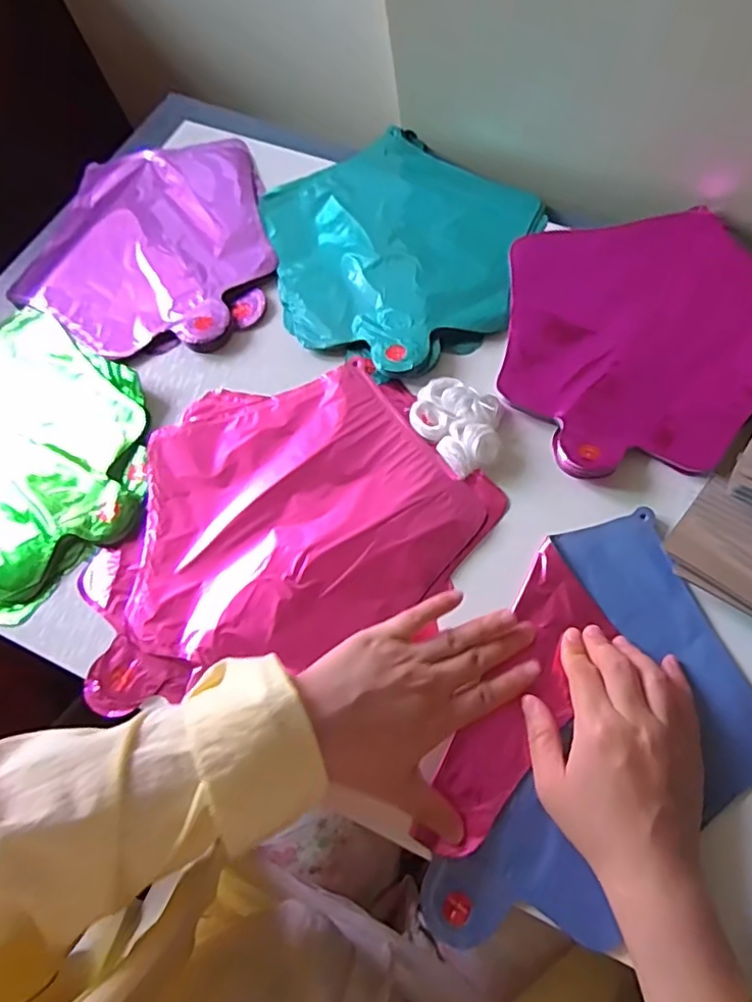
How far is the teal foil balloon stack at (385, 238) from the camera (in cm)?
50.7
